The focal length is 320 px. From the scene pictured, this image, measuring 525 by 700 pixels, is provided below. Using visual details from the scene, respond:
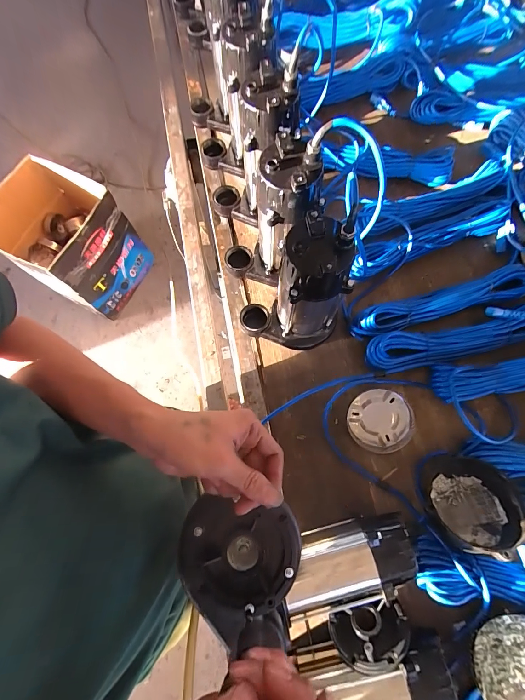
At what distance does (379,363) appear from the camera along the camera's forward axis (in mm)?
564

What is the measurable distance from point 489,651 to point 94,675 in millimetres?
530

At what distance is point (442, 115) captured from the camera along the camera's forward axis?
0.754m

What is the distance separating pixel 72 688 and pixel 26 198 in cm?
161.1

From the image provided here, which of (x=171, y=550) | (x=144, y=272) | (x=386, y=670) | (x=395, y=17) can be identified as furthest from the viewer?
(x=144, y=272)

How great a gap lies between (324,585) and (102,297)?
4.227 feet

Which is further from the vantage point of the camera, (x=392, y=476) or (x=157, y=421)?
(x=392, y=476)

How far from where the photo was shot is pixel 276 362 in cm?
61.8

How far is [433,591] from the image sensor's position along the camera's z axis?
1.495 ft

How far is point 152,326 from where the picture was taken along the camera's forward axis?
1.501 m

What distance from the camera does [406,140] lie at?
2.731ft

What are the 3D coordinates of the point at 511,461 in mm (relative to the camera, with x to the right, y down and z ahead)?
(406, 181, 515)

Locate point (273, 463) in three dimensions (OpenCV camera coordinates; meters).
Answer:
(0.010, 0.108, 0.299)

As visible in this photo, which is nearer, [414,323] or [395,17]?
[414,323]

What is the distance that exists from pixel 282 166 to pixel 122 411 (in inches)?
14.38

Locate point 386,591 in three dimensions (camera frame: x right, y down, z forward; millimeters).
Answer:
(172, 334, 436)

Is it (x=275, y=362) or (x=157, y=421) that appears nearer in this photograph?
(x=157, y=421)

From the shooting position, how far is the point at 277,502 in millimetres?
272

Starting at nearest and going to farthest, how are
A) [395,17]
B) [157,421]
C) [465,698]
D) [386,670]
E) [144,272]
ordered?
[157,421] → [386,670] → [465,698] → [395,17] → [144,272]

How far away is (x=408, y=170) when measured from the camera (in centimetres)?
69.9

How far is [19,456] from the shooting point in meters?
0.249

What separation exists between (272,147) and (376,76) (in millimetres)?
639

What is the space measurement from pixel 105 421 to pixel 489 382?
1.979ft
